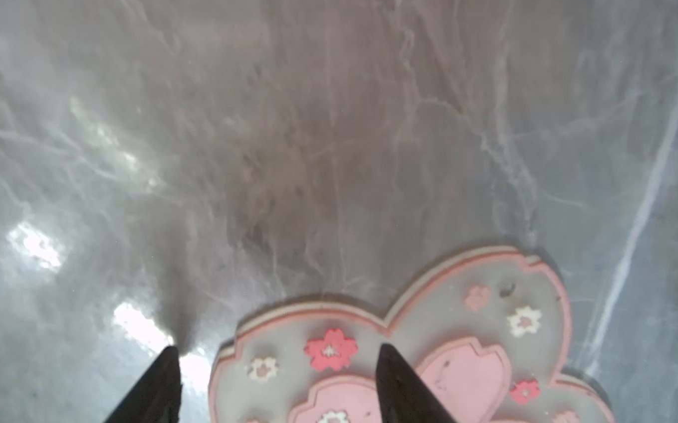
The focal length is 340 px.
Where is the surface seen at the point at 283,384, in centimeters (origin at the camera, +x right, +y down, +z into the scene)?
(-1.9, 5.1, 11.1)

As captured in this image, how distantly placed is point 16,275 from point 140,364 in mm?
41

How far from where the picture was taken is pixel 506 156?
0.105m

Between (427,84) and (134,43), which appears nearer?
(134,43)

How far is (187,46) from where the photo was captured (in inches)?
2.80

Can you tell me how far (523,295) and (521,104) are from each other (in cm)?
5.9

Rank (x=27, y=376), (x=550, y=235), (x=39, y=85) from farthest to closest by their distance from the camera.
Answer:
(x=550, y=235) > (x=27, y=376) > (x=39, y=85)

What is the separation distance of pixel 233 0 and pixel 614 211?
0.421ft

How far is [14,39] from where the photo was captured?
0.061 meters

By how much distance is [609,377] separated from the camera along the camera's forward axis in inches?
5.86

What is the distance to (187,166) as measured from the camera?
0.264ft

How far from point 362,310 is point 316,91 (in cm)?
6.4

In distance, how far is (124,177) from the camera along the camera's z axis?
0.077 meters

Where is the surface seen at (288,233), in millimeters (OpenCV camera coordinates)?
(-15, 6, 94)

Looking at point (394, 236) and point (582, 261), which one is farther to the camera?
point (582, 261)

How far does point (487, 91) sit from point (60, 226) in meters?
0.118

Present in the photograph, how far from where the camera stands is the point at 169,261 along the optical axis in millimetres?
87

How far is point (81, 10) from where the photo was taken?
63 mm

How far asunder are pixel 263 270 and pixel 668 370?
6.25 inches

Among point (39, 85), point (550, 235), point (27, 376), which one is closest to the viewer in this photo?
point (39, 85)

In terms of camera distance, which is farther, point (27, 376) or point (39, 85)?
point (27, 376)

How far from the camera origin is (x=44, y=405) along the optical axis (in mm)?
92

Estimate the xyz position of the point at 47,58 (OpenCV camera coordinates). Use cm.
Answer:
(-6.7, -3.3, 6.4)
